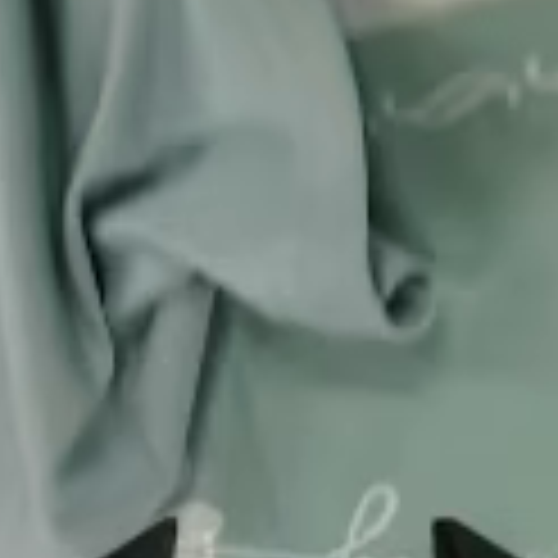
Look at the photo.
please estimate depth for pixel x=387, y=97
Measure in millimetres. 241 mm.
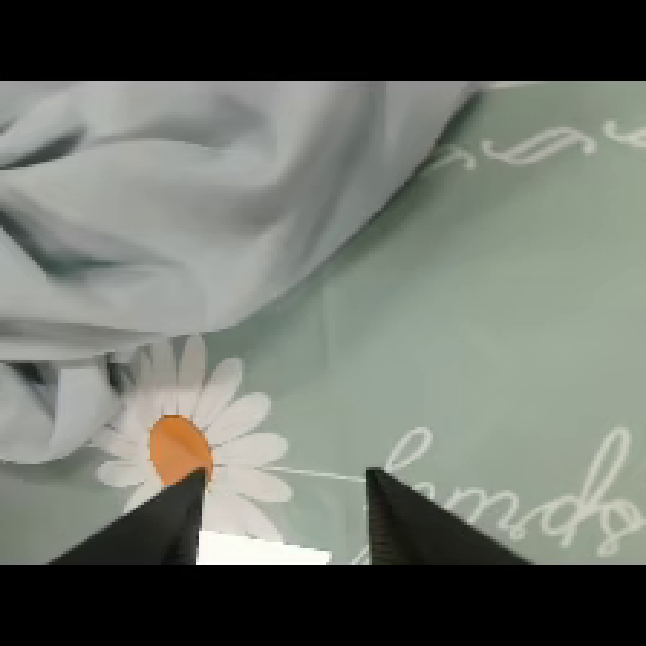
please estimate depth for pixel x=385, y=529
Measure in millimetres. 174 mm.
